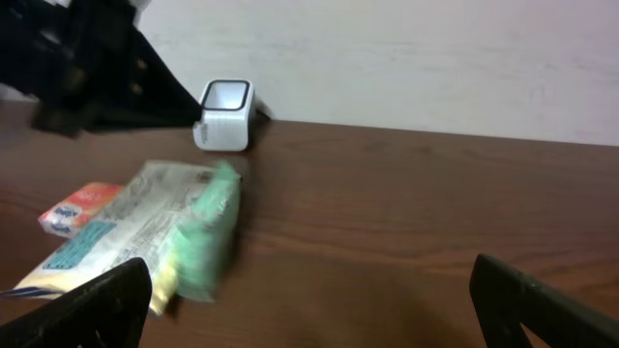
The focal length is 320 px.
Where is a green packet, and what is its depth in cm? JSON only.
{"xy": [205, 230], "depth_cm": 29.6}
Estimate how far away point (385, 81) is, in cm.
55.7
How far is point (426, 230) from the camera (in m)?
0.354
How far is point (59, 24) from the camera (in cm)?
17.7
